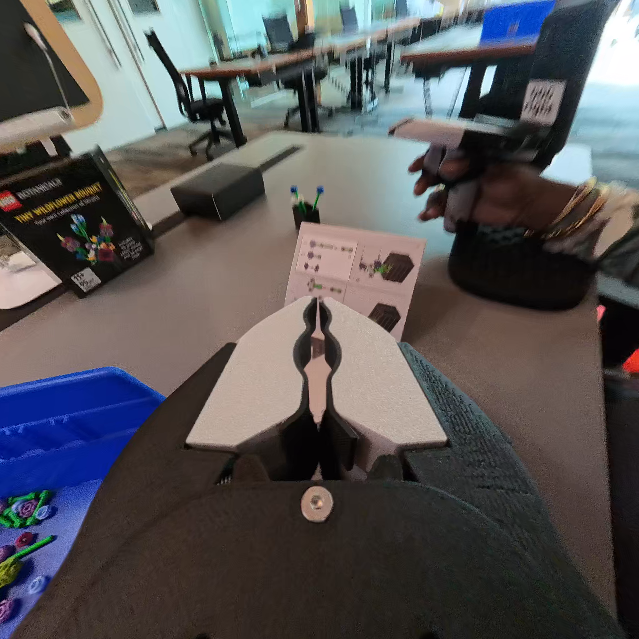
Looking at the white instruction leaflet at (359, 273) and the black printed set box at (74, 224), the one further back is the black printed set box.
Along the camera's viewing axis, the blue plastic parts tray at (62, 425) is 148 mm out.
Measured point to point, the blue plastic parts tray at (62, 425) and the spot at (155, 291) are 224 mm apart.
Out of the spot at (57, 392) and the spot at (99, 197), the one further from the camera is the spot at (99, 197).
From the camera's viewpoint, the closer of the spot at (155, 291) and the spot at (503, 423) is the spot at (503, 423).
